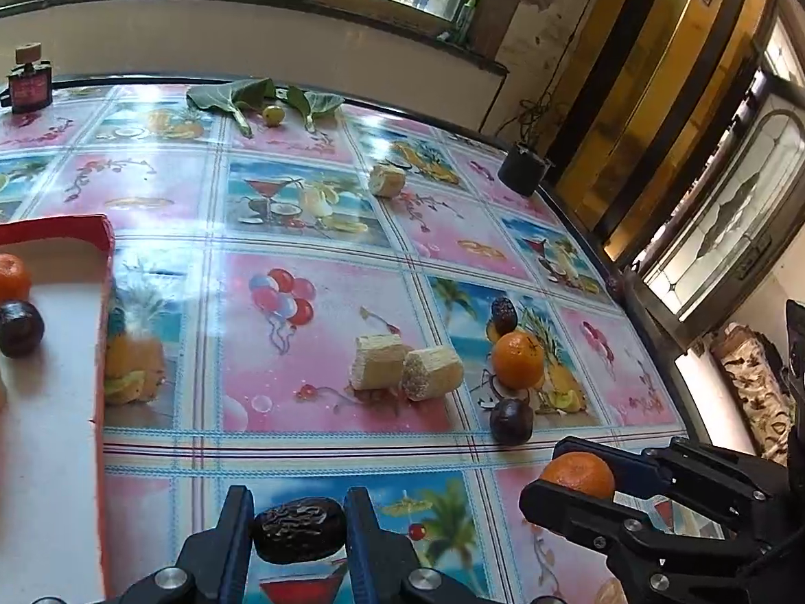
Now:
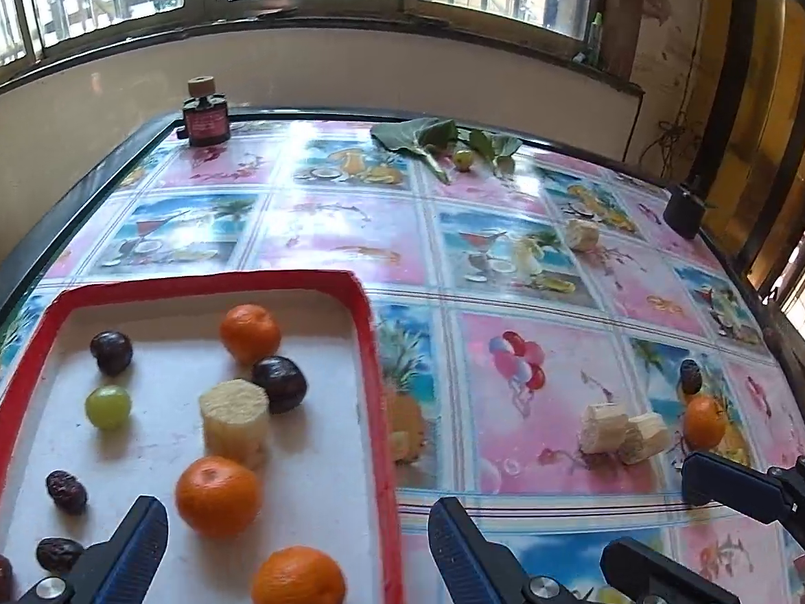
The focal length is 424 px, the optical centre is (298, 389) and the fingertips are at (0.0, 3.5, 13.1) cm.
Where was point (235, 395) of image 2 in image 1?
out of view
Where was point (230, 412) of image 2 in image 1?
out of view
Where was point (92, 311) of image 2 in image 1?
out of view
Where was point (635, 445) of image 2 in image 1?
[419, 379]
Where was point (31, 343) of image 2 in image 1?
out of view
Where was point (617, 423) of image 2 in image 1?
[389, 354]
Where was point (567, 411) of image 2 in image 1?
[338, 347]
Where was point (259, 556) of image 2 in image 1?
out of view
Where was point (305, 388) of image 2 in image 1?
[42, 331]
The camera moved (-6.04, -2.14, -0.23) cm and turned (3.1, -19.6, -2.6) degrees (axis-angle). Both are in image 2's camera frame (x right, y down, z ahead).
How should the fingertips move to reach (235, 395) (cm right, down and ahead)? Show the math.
Match in image 1: out of view, so can't triangulate
Depth by eye ~ 18.4 cm
Right of the camera = (x - centre x) * depth / focal length = (235 - 298) * 18.4 / 424 = -2.7 cm
Down from the camera = (y - centre y) * depth / focal length = (395 - 389) * 18.4 / 424 = 0.3 cm
From the fingertips = (right, down, depth) - fingertips = (-2.7, 0.3, 18.4) - (0.0, 3.5, 13.1) = (-2.7, -3.2, 5.3) cm
Would the fingertips close on that exact spot? no
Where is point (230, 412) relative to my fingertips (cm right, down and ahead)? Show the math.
Match in image 1: out of view, so can't triangulate
Depth by eye ~ 17.8 cm
Right of the camera = (x - centre x) * depth / focal length = (230 - 298) * 17.8 / 424 = -2.9 cm
Down from the camera = (y - centre y) * depth / focal length = (412 - 389) * 17.8 / 424 = 1.0 cm
From the fingertips = (right, down, depth) - fingertips = (-2.9, 1.0, 17.8) - (0.0, 3.5, 13.1) = (-2.9, -2.5, 4.7) cm
Would the fingertips close on that exact spot? no
